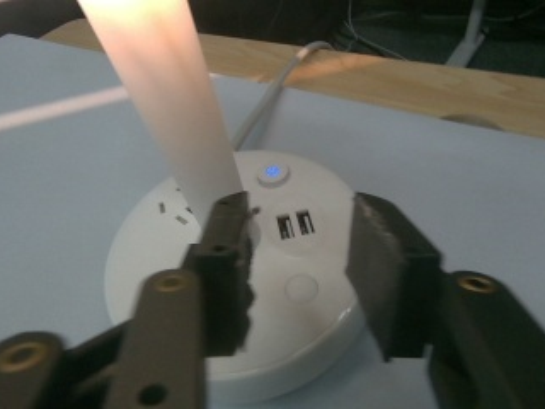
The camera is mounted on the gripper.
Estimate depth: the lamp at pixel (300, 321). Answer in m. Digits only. 0.130
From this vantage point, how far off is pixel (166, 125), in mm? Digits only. 102
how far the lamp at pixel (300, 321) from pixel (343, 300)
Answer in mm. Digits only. 17
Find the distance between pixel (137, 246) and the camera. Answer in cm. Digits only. 16.3
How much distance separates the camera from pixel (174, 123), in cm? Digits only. 10.1
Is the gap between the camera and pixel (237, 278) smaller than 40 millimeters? no
